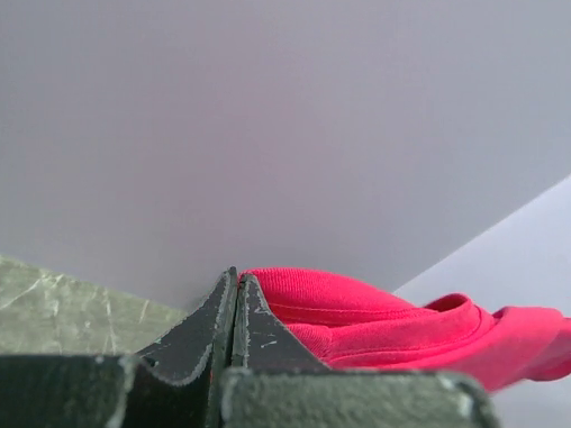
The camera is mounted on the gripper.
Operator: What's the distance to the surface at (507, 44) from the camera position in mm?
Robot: 670
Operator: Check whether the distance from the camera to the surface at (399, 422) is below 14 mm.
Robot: No.
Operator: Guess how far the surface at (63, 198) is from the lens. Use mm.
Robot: 657
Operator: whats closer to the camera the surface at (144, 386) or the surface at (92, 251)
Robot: surface at (144, 386)
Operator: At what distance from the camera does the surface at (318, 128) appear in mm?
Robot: 691
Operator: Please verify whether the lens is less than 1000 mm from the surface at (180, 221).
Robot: Yes.
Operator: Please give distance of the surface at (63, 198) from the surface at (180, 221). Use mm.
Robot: 190
